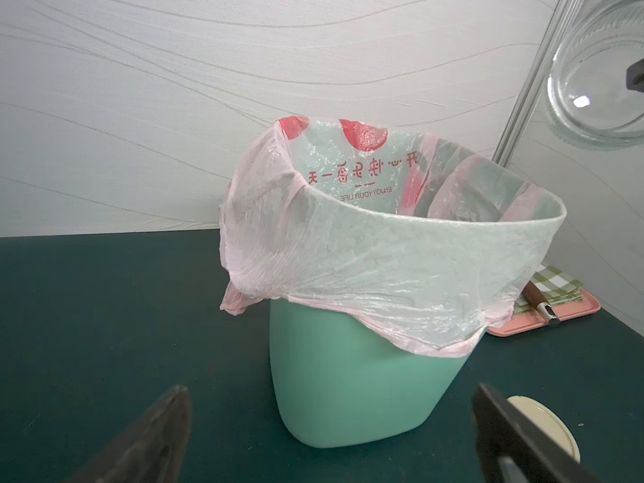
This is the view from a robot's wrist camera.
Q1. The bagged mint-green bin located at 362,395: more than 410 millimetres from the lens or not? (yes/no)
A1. no

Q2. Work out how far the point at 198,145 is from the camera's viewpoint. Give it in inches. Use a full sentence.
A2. Looking through the camera, the point at 198,145 is about 20.6 inches away.

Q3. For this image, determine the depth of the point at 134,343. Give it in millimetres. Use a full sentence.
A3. Looking through the camera, the point at 134,343 is about 369 millimetres away.

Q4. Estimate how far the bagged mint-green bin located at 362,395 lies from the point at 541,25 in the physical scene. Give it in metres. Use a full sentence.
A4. The 3D distance between the point at 541,25 and the bagged mint-green bin located at 362,395 comes to 0.851 metres.

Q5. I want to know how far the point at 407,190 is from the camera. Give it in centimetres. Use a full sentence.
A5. The z-distance from the camera to the point at 407,190 is 35.0 centimetres.

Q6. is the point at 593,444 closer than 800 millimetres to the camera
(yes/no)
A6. yes

